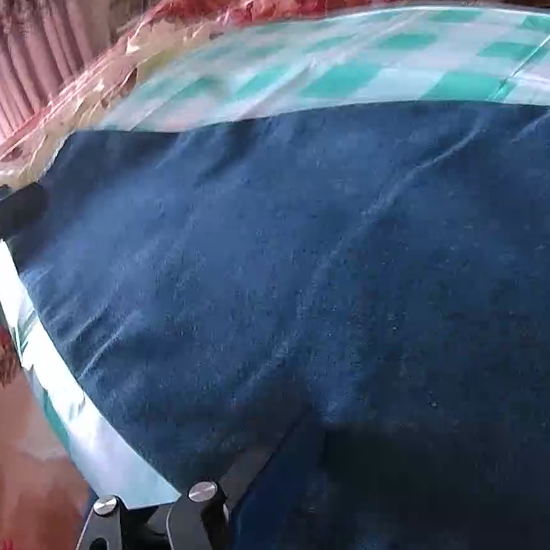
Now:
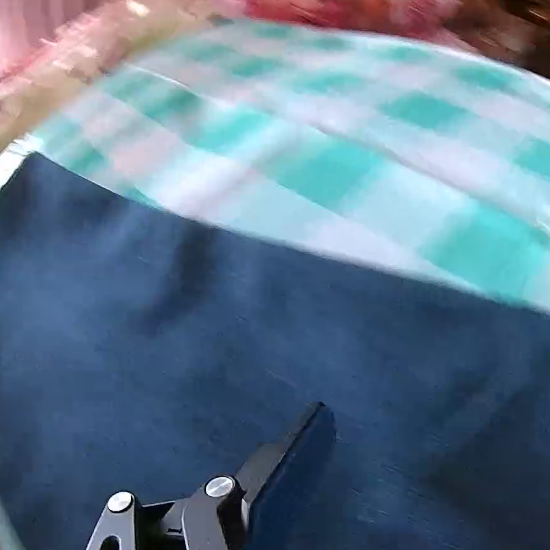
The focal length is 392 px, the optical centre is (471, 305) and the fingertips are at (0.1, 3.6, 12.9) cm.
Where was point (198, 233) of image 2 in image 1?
[243, 123]
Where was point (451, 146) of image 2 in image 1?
[430, 54]
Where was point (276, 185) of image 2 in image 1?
[298, 97]
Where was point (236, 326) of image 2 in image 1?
[274, 156]
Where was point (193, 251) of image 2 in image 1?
[239, 132]
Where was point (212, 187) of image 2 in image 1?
[249, 109]
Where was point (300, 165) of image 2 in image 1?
[312, 84]
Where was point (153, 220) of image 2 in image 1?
[207, 129]
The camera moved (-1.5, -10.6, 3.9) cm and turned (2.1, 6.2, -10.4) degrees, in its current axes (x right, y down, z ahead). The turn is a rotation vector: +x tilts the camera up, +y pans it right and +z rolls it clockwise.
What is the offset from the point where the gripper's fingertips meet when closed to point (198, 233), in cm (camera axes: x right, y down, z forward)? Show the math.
Match in image 1: (243, 123)
Lens distortion: too large to triangulate
Depth ~ 16.1 cm
Right of the camera ~ -13.9 cm
Down from the camera ~ -3.6 cm
Offset = (right, down, depth) - fingertips = (-13.9, -3.6, 16.1) - (0.1, 3.6, 12.9) = (-14.0, -7.2, 3.2) cm
If I closed now, would that point be between the fingertips? no
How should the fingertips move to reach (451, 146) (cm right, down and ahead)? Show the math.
Match in image 1: (430, 54)
Lens distortion: too large to triangulate
Depth ~ 26.2 cm
Right of the camera ~ -1.4 cm
Down from the camera ~ -11.3 cm
Offset = (right, down, depth) - fingertips = (-1.4, -11.3, 26.2) - (0.1, 3.6, 12.9) = (-1.5, -14.9, 13.3) cm
If I closed now, would that point be between the fingertips? no
